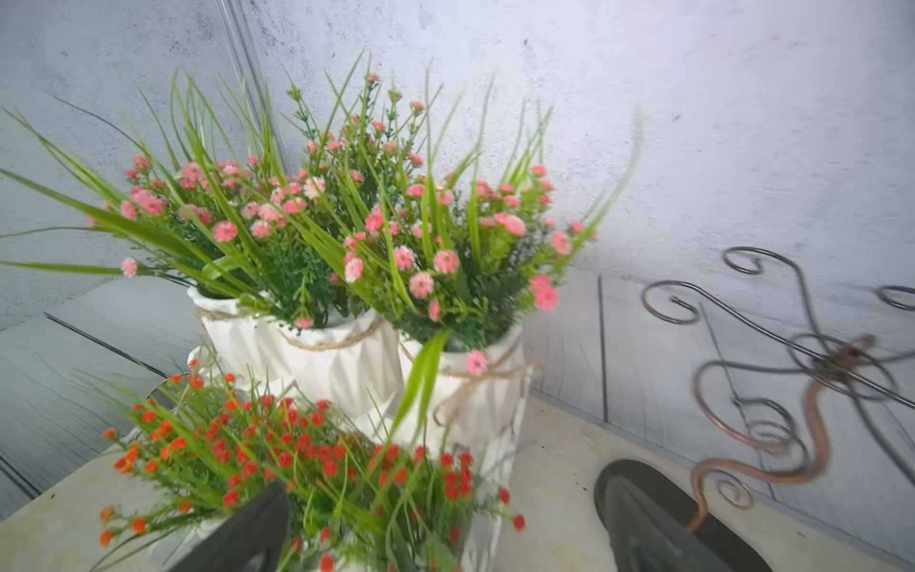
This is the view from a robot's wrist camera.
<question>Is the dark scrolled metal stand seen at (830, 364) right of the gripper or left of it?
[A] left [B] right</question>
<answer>B</answer>
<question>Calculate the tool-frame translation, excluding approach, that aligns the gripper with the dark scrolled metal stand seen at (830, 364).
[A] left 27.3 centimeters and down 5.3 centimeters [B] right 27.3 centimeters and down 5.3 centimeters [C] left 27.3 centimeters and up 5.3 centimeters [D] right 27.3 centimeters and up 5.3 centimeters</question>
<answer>B</answer>
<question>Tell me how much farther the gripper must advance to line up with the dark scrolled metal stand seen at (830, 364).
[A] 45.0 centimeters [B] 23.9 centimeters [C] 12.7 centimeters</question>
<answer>C</answer>
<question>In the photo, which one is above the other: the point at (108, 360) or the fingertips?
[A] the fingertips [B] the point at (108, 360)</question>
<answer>B</answer>
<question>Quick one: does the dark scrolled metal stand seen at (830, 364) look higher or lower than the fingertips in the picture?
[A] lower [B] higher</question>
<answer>B</answer>
